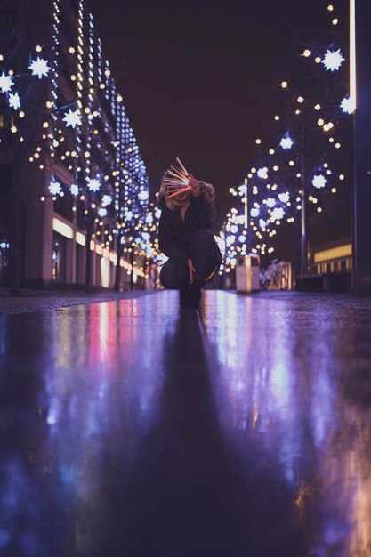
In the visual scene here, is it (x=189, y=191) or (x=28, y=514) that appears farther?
(x=189, y=191)

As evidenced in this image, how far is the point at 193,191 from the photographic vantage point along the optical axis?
225 inches

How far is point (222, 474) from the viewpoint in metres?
1.16

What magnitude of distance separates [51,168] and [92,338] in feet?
108

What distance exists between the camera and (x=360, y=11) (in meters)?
13.1

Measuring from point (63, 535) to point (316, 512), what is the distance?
1.50ft

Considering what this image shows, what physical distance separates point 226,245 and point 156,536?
212 feet

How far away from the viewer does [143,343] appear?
2.77 meters

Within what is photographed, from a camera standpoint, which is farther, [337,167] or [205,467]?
[337,167]

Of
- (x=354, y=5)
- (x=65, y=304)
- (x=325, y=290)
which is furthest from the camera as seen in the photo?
(x=325, y=290)

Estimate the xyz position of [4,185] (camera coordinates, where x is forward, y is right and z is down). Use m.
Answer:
(33.38, -10.08, -5.16)

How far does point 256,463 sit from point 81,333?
2249mm

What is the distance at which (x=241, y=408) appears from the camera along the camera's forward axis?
1475mm

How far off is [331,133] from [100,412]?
22551 mm

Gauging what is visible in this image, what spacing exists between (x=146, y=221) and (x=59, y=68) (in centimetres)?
3890

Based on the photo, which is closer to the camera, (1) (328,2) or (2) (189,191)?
(2) (189,191)

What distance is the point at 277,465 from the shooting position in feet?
3.92

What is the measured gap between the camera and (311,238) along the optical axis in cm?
6012

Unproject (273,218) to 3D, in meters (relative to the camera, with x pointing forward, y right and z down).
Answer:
(31.61, 4.63, -3.16)

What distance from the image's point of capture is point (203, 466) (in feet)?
3.87

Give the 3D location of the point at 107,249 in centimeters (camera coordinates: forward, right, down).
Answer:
(6581, -857, -317)

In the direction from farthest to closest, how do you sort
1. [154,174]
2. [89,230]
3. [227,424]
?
[154,174]
[89,230]
[227,424]

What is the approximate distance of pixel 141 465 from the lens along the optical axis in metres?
1.19
